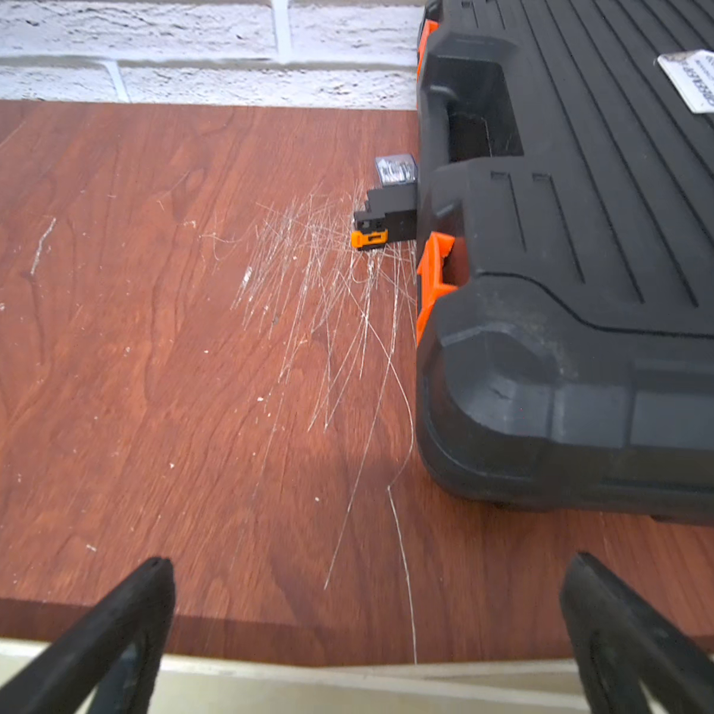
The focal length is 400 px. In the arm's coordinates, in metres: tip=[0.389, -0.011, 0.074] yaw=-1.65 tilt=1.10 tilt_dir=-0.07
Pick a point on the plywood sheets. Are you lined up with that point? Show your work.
Plywood sheets: at (251, 687)
Going straight down, the gripper lands at: (377, 610)
Error right in the image ≈ -0.042 m
Error up in the image ≈ -0.021 m
Image right, in the arm's axes = (cos(yaw), sin(yaw)) = (cos(-1.65), sin(-1.65)) = (-0.079, -0.997)
Image up, in the arm's axes = (-sin(yaw), cos(yaw)) = (0.997, -0.079)
Move = error right × image right + error up × image up = -0.042 × (-0.079, -0.997) + (-0.021) × (0.997, -0.079) = (-0.018, 0.044) m
New position = tip + move = (0.389, -0.011) + (-0.018, 0.044) = (0.371, 0.033) m
Length of the move = √((-0.018)² + 0.044²) = 0.048 m
Lined up (within 0.02 m)? 0.048 ≥ 0.02, so no
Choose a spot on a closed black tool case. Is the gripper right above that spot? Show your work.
Closed black tool case: at (685, 247)
Going straight down, the gripper lands at: (377, 610)
Error right in the image ≈ 0.107 m
Error up in the image ≈ 0.093 m
Image right, in the arm's axes = (cos(yaw), sin(yaw)) = (cos(-1.65), sin(-1.65)) = (-0.079, -0.997)
Image up, in the arm's axes = (-sin(yaw), cos(yaw)) = (0.997, -0.079)
Move = error right × image right + error up × image up = 0.107 × (-0.079, -0.997) + 0.093 × (0.997, -0.079) = (0.084, -0.114) m
New position = tip + move = (0.389, -0.011) + (0.084, -0.114) = (0.473, -0.125) m
Length of the move = √(0.084² + (-0.114)²) = 0.142 m
Lined up (within 0.02 m)? 0.142 ≥ 0.02, so no
